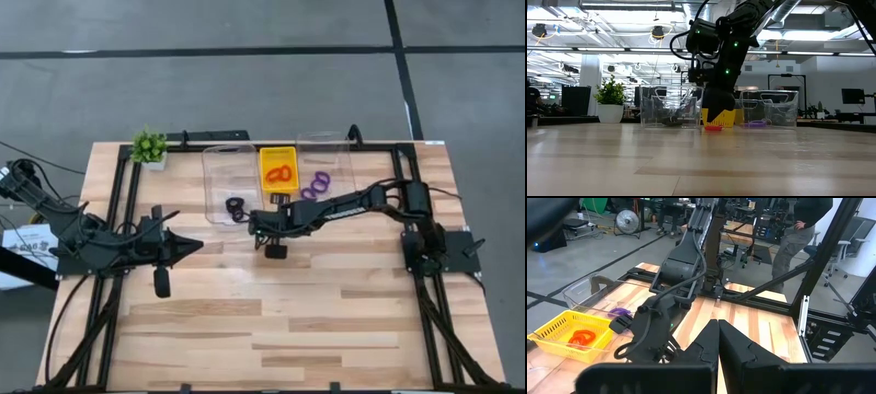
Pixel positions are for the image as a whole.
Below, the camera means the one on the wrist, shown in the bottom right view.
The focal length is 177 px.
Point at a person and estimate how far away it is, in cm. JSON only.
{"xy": [797, 230], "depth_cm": 174.3}
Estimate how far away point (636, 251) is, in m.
3.425
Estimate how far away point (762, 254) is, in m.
4.052
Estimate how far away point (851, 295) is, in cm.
310.6
